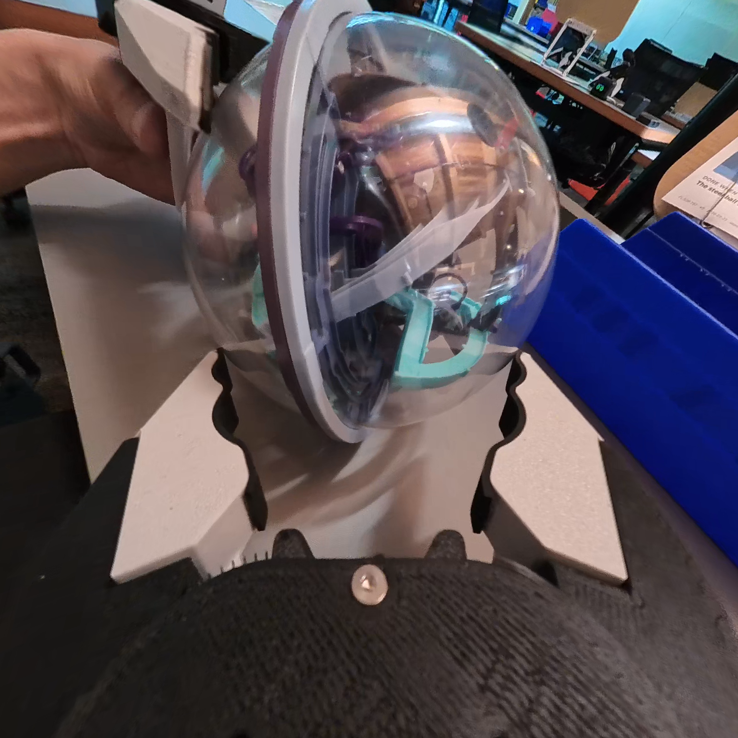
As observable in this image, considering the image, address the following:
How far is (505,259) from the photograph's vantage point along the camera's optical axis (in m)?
0.100

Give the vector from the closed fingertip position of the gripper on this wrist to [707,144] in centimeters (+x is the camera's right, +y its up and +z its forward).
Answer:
(35.6, 22.1, 17.2)

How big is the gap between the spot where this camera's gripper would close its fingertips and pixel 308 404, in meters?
0.068

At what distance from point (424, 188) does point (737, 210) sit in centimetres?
41.9

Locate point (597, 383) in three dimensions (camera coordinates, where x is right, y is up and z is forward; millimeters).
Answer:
(181, -11, 246)

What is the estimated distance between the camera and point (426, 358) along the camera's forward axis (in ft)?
0.323

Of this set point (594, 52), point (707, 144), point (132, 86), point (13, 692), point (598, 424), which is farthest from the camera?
point (594, 52)

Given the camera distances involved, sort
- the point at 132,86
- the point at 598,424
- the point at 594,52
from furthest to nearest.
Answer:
the point at 594,52 > the point at 598,424 > the point at 132,86

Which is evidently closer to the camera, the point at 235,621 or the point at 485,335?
the point at 235,621

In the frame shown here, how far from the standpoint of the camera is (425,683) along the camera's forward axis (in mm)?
40

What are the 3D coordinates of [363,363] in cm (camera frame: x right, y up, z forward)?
(-0.2, 0.2, 9.7)

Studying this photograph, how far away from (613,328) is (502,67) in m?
2.154

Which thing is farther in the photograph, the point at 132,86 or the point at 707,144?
the point at 707,144

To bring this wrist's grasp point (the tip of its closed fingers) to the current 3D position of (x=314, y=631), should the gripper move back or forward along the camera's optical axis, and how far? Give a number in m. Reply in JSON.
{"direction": "back", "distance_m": 0.108}

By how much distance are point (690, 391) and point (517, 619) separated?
24.0 cm

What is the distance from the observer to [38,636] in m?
0.047

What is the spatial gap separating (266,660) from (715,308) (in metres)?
0.467

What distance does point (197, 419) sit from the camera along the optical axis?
0.284 feet

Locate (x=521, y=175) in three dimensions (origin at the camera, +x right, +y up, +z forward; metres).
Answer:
(0.049, 0.062, 0.099)

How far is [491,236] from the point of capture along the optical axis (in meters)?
0.096

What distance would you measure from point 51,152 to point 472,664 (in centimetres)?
28.6

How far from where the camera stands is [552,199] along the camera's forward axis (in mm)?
108

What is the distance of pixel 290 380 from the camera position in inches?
3.48

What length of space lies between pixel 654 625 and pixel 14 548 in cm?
25.8

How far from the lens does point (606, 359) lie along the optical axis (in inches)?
9.21

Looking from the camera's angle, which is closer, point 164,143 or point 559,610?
point 559,610

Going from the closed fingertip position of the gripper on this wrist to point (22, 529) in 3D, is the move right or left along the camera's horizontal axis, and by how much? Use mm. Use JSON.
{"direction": "left", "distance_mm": 184}
